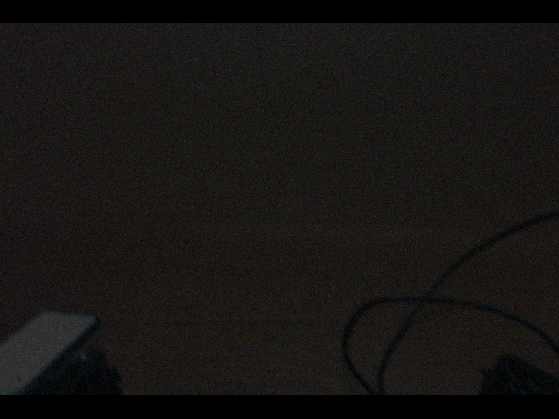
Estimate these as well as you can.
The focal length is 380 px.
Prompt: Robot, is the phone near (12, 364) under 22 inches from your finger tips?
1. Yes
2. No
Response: 1

